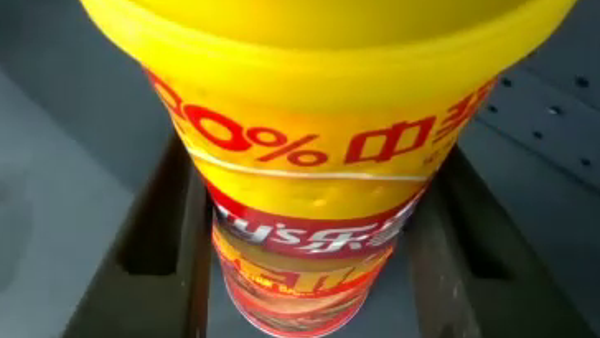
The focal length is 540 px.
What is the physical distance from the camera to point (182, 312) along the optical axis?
3.06 inches

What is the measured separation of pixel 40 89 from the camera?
31.8cm

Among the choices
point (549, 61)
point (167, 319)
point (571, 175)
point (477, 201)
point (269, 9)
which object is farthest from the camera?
point (571, 175)

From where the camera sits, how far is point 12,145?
0.300m

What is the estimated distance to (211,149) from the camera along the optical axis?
0.247ft

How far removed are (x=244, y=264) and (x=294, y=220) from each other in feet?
0.113

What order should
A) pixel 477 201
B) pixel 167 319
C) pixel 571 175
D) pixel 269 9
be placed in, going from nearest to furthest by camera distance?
pixel 269 9 → pixel 167 319 → pixel 477 201 → pixel 571 175

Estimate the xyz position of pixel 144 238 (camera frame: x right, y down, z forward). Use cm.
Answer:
(-2.6, 1.1, 9.0)

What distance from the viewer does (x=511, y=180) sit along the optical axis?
28.4 centimetres

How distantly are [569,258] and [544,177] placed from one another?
1.61 inches

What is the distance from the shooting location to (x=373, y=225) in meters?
0.094

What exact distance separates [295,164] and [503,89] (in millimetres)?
227

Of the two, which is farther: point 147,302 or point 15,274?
point 15,274

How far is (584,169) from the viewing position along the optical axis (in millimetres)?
277

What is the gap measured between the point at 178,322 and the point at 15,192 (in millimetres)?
251

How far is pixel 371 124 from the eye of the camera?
0.207 feet

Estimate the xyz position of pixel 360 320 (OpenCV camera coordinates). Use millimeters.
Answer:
(26, 68, 256)

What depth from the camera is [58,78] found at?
32.1 centimetres

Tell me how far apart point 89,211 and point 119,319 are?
22.3 cm

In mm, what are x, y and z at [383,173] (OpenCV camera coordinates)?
(11, 0, 77)

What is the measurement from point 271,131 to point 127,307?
3.4 centimetres

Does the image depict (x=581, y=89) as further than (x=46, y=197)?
No

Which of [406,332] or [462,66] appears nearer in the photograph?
[462,66]
